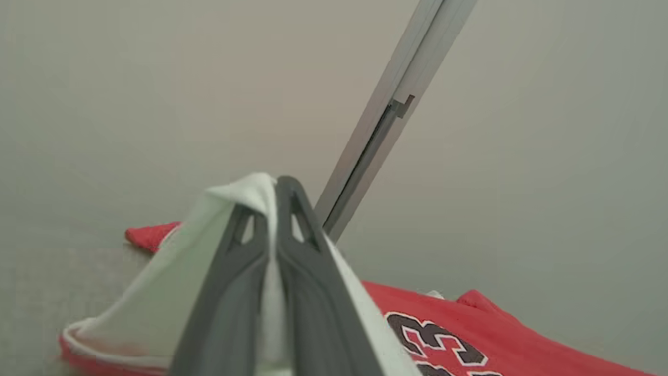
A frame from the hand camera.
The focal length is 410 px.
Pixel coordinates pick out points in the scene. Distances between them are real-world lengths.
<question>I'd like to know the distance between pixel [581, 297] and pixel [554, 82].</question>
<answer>48.8 cm</answer>
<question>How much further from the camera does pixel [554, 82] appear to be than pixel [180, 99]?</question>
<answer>12.1 cm</answer>
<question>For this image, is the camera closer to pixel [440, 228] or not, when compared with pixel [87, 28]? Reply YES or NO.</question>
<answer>NO</answer>
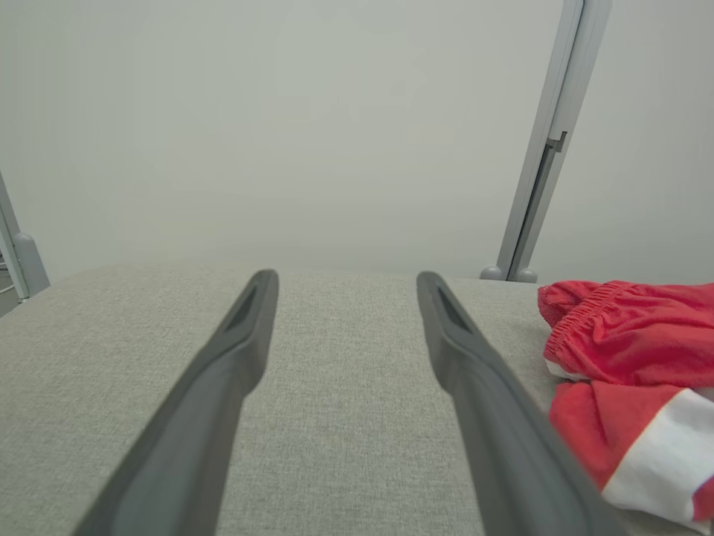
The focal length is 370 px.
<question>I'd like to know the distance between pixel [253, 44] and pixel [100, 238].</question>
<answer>50.4 cm</answer>
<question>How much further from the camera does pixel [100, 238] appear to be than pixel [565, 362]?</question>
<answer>49.8 cm</answer>
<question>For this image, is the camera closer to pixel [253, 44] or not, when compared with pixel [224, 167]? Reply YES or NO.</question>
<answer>YES</answer>
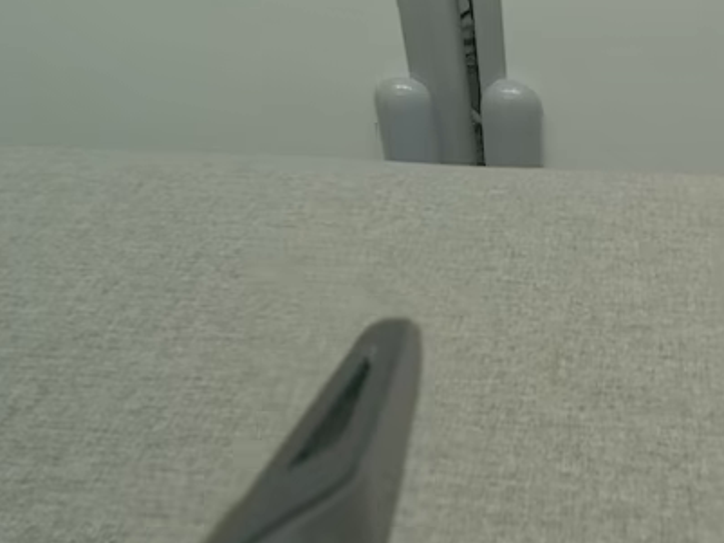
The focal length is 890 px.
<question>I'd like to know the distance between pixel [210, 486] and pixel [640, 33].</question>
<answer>41.7 cm</answer>
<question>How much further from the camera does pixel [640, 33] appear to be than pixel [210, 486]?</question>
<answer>31.2 cm</answer>
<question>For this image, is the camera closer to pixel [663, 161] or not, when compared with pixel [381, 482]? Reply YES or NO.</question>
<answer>NO</answer>
